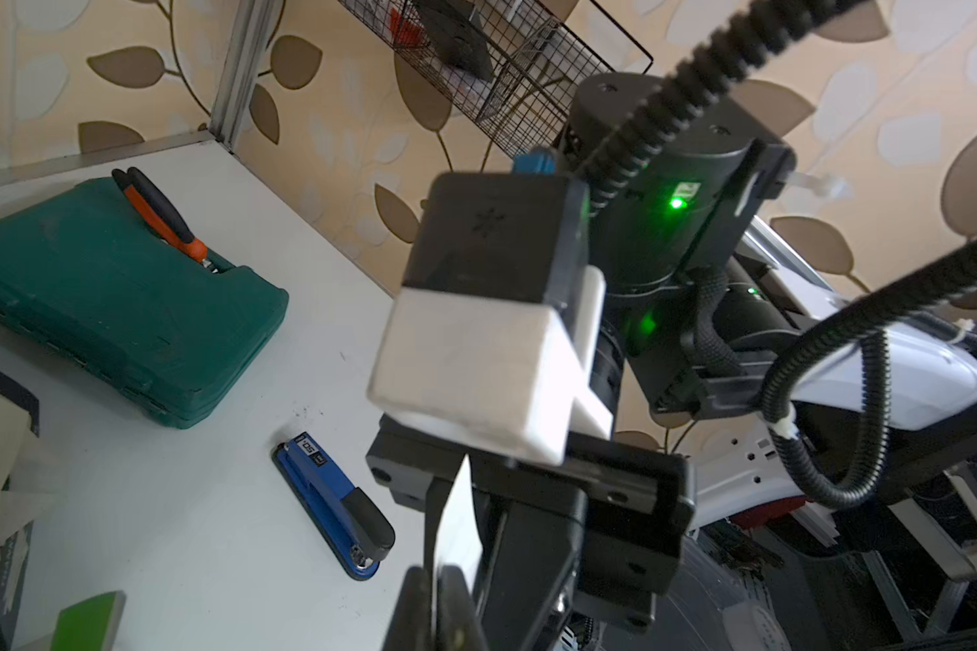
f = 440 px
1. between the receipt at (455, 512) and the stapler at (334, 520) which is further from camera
The stapler
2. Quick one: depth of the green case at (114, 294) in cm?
41.5 centimeters
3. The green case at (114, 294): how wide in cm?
14.9 centimeters
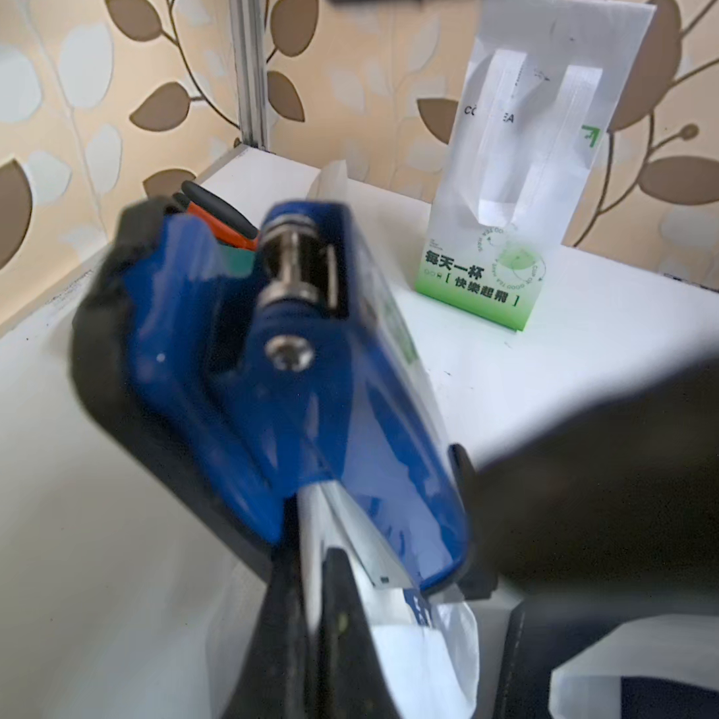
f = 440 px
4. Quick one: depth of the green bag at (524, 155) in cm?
37.3 centimeters
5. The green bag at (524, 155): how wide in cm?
12.0 centimeters
